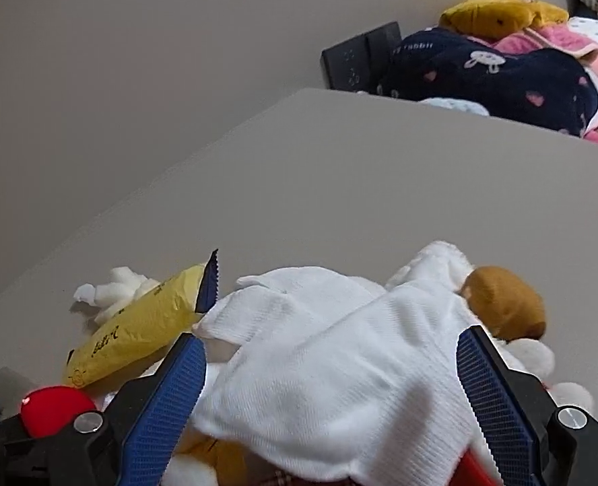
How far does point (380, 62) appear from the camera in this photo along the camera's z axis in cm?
59.5

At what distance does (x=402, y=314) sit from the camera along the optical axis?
0.138 m

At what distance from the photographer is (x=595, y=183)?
0.249 meters

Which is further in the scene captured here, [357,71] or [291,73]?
[357,71]

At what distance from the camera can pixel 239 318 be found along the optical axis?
160 mm

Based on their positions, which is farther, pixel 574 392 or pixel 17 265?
pixel 17 265

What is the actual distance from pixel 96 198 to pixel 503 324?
0.399 meters

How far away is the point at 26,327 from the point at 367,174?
0.325 meters

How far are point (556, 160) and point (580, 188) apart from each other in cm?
4.1

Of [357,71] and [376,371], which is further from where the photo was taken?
[357,71]

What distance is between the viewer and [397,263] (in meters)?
0.249

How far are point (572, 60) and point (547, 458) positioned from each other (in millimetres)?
560

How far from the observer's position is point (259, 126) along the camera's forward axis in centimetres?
47.2

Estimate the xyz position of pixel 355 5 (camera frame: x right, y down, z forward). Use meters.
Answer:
(0.078, -0.350, 0.537)

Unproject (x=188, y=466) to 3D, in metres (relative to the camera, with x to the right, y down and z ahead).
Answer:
(-0.039, 0.076, 0.124)

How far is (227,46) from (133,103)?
13.1cm

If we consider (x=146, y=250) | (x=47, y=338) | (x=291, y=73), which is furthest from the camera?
(x=291, y=73)

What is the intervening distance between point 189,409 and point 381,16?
0.639 m

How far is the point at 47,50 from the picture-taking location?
0.310m

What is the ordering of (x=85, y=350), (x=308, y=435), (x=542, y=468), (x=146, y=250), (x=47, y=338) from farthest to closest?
1. (x=146, y=250)
2. (x=47, y=338)
3. (x=85, y=350)
4. (x=308, y=435)
5. (x=542, y=468)

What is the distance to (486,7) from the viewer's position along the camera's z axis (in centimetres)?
58.1

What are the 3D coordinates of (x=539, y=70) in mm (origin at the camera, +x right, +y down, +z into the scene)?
(297, -215, 420)

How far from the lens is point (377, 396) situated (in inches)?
4.68
